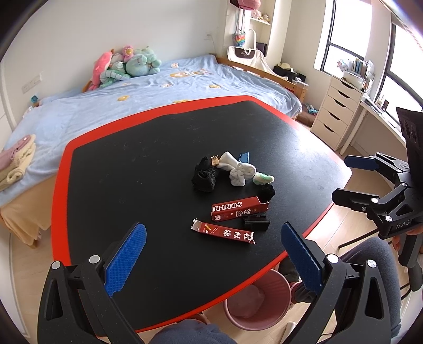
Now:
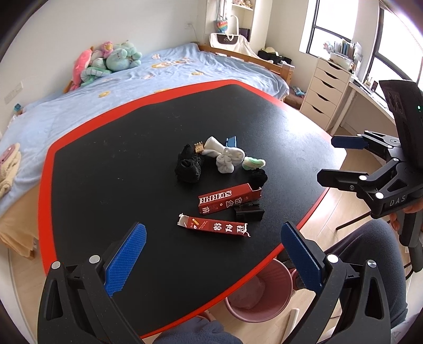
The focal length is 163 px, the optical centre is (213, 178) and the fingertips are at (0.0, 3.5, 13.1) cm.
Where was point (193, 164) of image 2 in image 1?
[209, 175]
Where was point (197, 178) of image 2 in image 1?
[212, 188]
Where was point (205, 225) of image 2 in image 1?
[216, 231]
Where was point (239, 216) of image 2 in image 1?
[247, 225]
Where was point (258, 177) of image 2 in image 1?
[266, 192]
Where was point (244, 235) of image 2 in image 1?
[251, 242]
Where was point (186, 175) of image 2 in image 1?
[202, 185]
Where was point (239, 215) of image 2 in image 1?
[247, 224]
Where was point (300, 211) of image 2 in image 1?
[303, 225]
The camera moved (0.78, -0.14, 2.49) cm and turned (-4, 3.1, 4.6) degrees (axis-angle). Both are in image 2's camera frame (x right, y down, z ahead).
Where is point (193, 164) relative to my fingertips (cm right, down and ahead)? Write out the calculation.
Match in image 1: (209, 175)
Lens distortion: small
Without the rotation = (209, 175) rotated by (4, -3.1, -4.6) degrees = (199, 164)
Disparity in x = 199 - 193 = 6 px, too small to triangulate
Depth by eye ≈ 22.1 cm
Right of the camera ≈ -2.6 cm
Down from the camera ≈ -2.0 cm
From the fingertips = (right, down, depth) - fingertips = (-2.6, -2.0, 22.1) - (0.0, 3.5, 13.1) = (-2.6, -5.5, 9.0) cm
Would the fingertips close on that exact spot? no
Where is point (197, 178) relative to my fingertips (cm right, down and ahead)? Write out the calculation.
Match in image 1: (212, 188)
Lens distortion: small
Without the rotation = (212, 188) rotated by (4, -3.1, -4.6) degrees = (204, 177)
Disparity in x = 204 - 197 = 7 px, too small to triangulate
Depth by eye ≈ 23.2 cm
Right of the camera = (x - centre x) × depth / focal length = (197 - 213) × 23.2 / 163 = -2.3 cm
Down from the camera = (y - centre y) × depth / focal length = (178 - 178) × 23.2 / 163 = 0.0 cm
From the fingertips = (right, down, depth) - fingertips = (-2.3, 0.0, 23.2) - (0.0, 3.5, 13.1) = (-2.3, -3.5, 10.1) cm
Would the fingertips close on that exact spot? no
